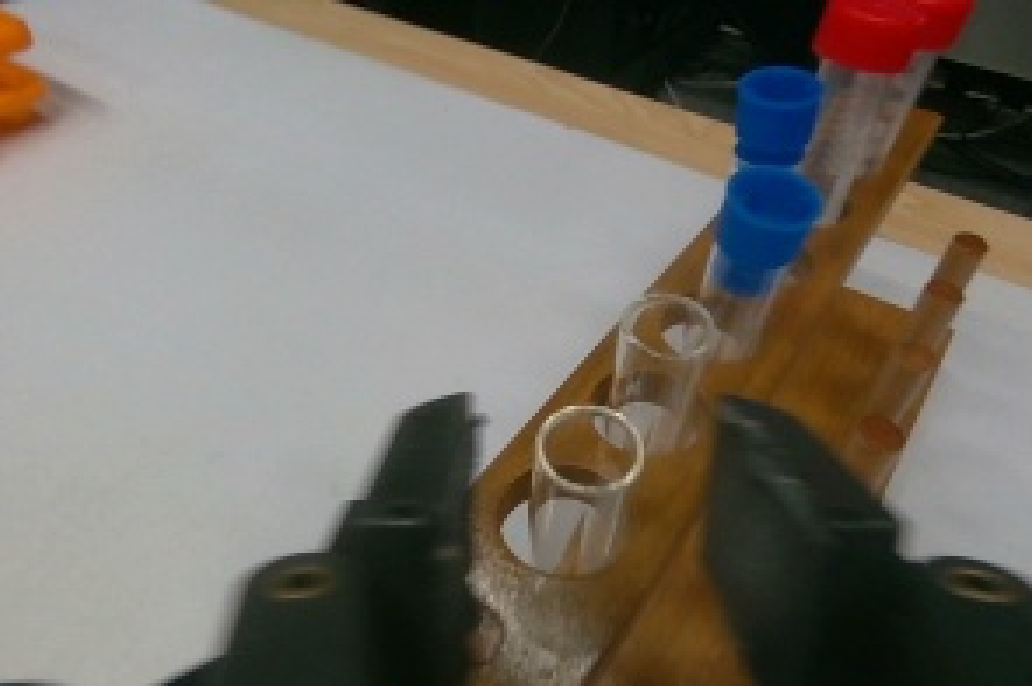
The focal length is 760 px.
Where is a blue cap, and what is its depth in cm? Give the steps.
Position in the image: (771, 113)
Edges: (736, 115), (816, 115)
Size in pixels = 816 − 736 = 80 px
Actual size ≈ 1.5 cm
Depth = focal length × actual size ÷ size in pixels = 760 × 1.5 ÷ 80 = 14.2 cm
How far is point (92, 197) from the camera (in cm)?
34.8
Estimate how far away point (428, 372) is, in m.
0.27
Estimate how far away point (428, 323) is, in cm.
29.1
